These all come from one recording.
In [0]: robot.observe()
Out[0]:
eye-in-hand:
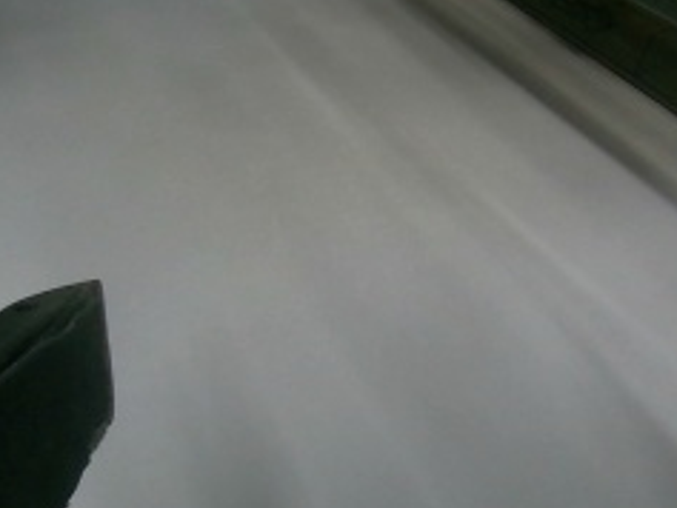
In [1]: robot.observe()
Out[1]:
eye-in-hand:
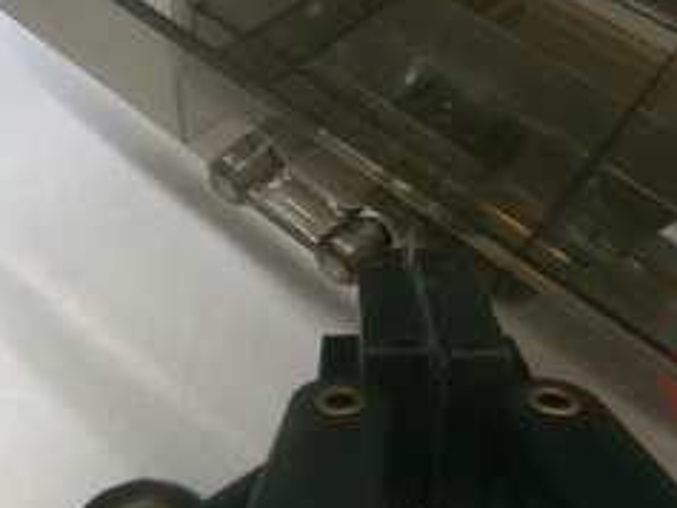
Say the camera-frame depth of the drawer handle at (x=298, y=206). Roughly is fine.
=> 12cm
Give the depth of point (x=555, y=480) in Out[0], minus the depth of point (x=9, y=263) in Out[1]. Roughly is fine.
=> -3cm
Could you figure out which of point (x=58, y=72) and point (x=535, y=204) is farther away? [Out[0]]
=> point (x=58, y=72)
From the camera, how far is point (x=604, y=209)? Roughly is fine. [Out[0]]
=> 21cm
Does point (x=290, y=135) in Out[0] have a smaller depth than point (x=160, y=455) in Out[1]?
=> nope
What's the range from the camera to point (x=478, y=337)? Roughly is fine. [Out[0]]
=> 18cm
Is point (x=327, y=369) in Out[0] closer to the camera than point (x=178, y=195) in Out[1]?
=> yep
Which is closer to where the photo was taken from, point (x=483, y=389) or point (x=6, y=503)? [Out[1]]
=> point (x=483, y=389)
